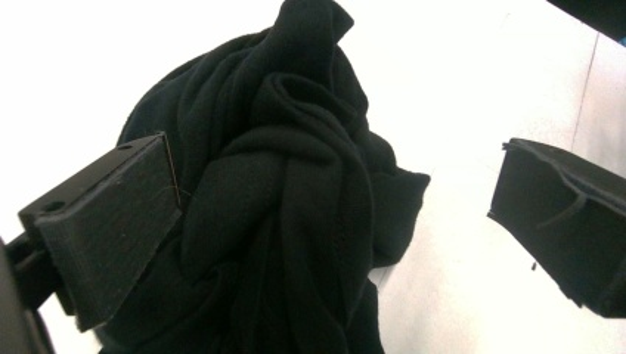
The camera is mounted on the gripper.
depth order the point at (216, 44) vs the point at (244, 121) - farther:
The point at (216, 44).
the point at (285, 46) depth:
4.6 inches.
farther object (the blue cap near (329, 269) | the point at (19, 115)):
Blue cap not found.
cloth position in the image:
(288, 205)
